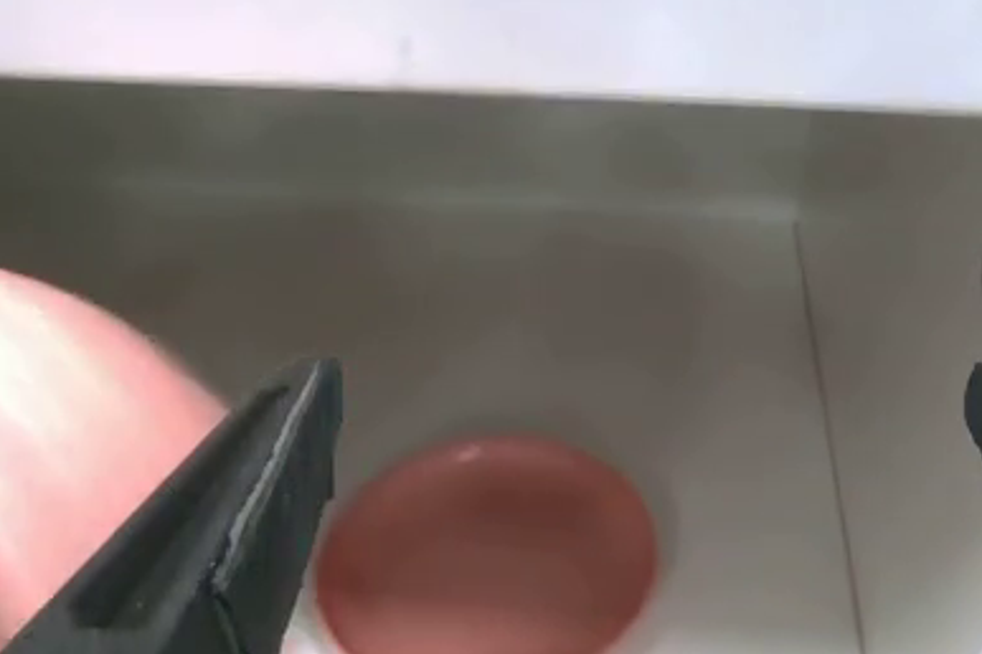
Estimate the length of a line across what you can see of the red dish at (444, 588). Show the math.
True span ≈ 16.5 cm
Endpoints: (337, 642), (635, 494)
Span in pixels = √((635 − 337)² + (642 − 494)²) = 333 px
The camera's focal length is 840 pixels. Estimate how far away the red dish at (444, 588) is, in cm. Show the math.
Depth = focal length × true span ÷ span in pixels = 840 × 16.5 ÷ 333 = 41.6 cm
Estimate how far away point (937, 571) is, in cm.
30.3
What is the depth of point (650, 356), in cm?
59.2
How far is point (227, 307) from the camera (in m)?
0.623
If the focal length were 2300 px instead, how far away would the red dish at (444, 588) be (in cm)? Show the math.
Depth = focal length × true span ÷ span in pixels = 2300 × 16.5 ÷ 333 = 114.0 cm
